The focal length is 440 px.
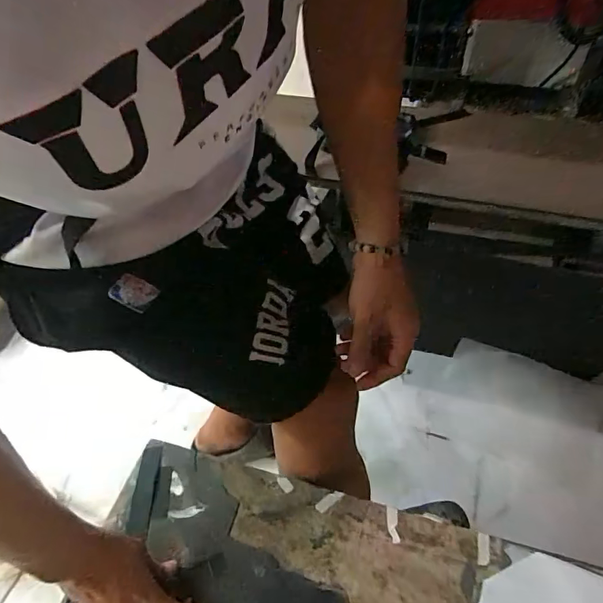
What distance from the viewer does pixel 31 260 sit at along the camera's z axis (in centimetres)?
36.1

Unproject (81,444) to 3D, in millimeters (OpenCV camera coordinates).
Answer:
(-494, 321, 977)

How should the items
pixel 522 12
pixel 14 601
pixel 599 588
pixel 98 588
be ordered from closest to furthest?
1. pixel 98 588
2. pixel 599 588
3. pixel 14 601
4. pixel 522 12

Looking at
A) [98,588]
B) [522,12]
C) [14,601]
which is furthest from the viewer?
[522,12]

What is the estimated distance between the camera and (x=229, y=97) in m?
0.248

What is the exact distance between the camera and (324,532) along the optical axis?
513 mm

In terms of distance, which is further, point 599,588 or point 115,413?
point 115,413

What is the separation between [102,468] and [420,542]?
0.756 meters

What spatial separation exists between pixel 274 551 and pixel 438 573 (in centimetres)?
18.5

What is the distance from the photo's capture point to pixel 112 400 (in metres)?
1.041

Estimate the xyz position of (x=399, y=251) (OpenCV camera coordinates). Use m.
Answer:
(0.093, -0.048, 0.413)

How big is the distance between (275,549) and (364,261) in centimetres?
35.3

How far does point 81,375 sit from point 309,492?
2.390 feet

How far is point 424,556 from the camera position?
49.3 cm

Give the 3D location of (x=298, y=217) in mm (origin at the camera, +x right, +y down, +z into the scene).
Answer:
(-4, -115, 595)

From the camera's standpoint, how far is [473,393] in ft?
3.477

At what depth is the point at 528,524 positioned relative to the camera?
0.868 metres

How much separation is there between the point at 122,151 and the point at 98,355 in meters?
0.964

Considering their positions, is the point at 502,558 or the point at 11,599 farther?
the point at 11,599

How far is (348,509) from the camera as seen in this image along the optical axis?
524mm

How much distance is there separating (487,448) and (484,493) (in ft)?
0.367

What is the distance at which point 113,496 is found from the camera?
949 millimetres

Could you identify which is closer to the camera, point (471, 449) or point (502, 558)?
point (502, 558)
